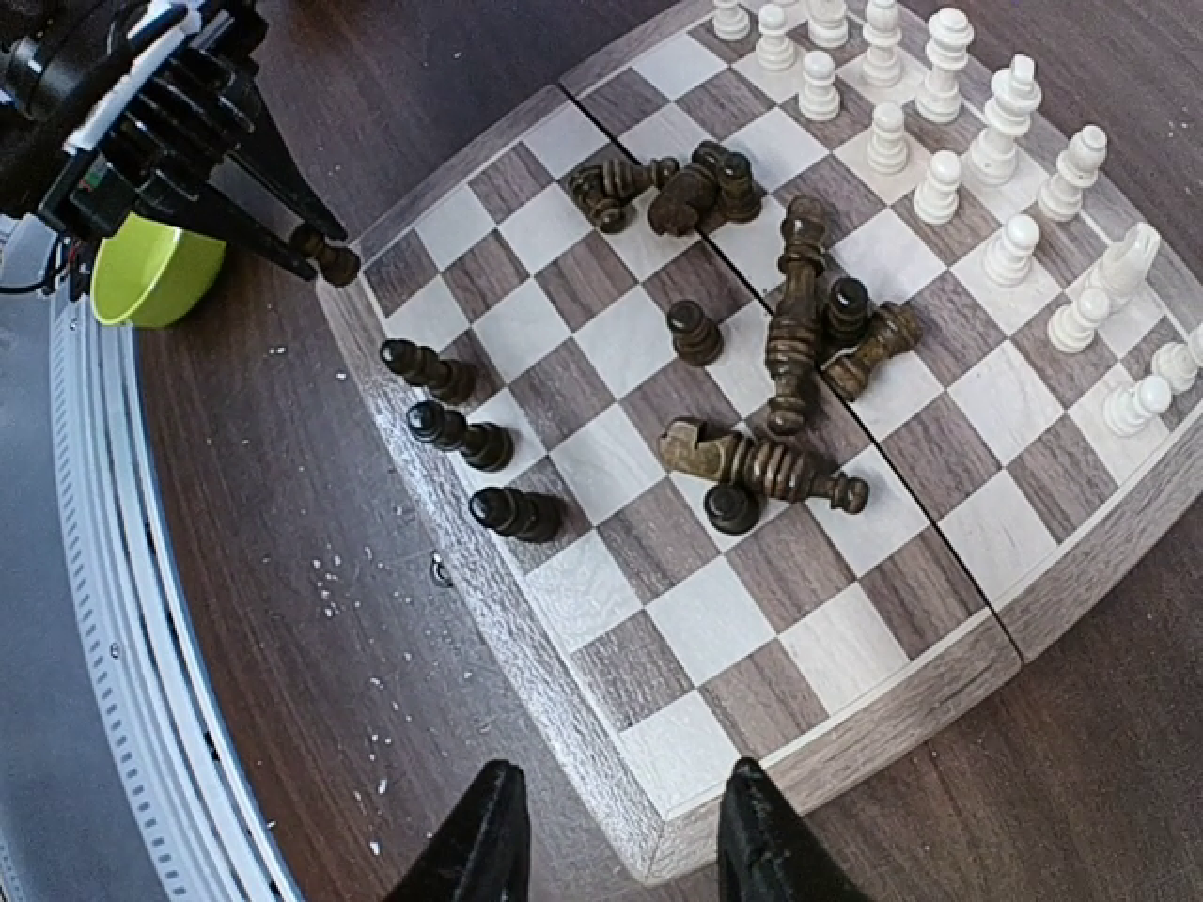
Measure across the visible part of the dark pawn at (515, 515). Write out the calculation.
True span: about 1.4 cm
Edges: (511, 537), (520, 491)
Span in the image = sqrt((520 - 511)^2 + (537 - 491)^2) = 47 px
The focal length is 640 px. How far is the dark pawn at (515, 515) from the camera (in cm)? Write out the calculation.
Distance from the camera = focal length * true span / span in the image = 640 * 1.4 / 47 = 19.1 cm
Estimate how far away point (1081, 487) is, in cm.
16.2
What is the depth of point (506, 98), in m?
0.29
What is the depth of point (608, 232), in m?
0.22
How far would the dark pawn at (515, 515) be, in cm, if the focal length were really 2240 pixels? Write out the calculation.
Distance from the camera = focal length * true span / span in the image = 2240 * 1.4 / 47 = 66.7 cm
